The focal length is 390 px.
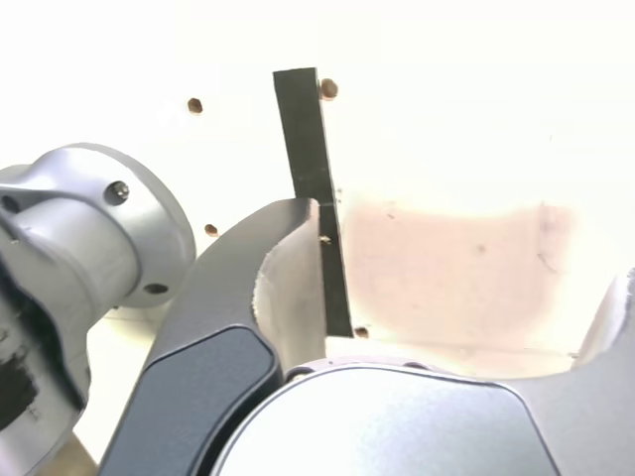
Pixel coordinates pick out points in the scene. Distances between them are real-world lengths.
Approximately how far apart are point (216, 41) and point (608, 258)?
0.642 feet

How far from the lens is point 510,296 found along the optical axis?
0.191 metres

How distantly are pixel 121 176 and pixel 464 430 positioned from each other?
19.6 centimetres

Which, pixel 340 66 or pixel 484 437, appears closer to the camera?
pixel 484 437

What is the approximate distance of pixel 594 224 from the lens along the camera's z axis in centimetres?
16.4

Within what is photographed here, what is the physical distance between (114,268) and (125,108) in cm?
8.1

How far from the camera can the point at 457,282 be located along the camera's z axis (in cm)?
19.5

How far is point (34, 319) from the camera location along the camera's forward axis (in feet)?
0.514

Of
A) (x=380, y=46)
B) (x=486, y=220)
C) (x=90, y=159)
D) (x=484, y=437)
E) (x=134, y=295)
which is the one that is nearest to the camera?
(x=484, y=437)

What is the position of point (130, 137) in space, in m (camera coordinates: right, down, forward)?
(-0.095, -0.052, 0.199)

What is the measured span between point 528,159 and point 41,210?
0.224 metres

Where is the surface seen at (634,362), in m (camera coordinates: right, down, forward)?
(0.050, 0.019, 0.060)

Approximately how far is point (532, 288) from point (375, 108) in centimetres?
11.5

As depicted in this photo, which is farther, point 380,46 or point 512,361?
point 512,361

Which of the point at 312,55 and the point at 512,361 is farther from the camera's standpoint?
the point at 512,361

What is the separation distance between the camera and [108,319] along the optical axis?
0.283 meters

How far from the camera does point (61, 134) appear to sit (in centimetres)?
20.8

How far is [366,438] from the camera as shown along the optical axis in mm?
53

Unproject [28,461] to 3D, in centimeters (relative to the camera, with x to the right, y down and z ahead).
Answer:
(-11.7, 9.1, 15.7)

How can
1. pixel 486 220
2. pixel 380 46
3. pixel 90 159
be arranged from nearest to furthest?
pixel 380 46
pixel 486 220
pixel 90 159

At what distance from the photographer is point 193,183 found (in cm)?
20.4

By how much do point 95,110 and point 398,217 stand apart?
162 millimetres

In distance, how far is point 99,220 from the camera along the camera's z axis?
19.6cm
